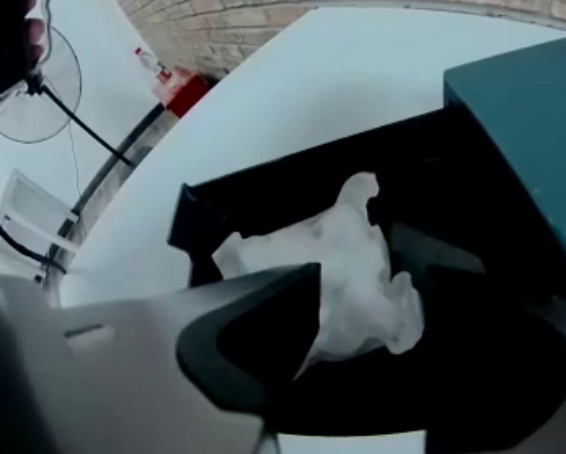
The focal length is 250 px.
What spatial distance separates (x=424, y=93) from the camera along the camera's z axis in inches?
6.41

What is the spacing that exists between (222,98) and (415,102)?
0.830 ft

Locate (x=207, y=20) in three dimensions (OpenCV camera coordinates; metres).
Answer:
(-0.306, -0.642, 0.665)

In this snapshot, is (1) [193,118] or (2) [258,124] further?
(1) [193,118]

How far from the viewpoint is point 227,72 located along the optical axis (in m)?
0.94

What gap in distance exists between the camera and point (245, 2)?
457 millimetres

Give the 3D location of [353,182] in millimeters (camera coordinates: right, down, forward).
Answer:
(38, -24, 132)

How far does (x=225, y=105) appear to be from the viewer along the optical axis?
30.0cm

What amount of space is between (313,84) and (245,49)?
596mm

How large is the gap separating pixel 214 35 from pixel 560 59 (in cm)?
97.8

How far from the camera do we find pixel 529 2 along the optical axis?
0.315 ft

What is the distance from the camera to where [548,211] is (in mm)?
48

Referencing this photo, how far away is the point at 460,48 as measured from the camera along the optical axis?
15.7 centimetres

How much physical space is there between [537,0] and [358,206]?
0.30m

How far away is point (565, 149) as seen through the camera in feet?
0.15

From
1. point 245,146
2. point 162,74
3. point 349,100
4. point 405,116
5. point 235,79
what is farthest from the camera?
point 162,74

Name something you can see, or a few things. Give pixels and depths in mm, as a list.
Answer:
- box (234, 206): 170 mm

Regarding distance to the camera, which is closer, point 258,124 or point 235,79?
point 258,124
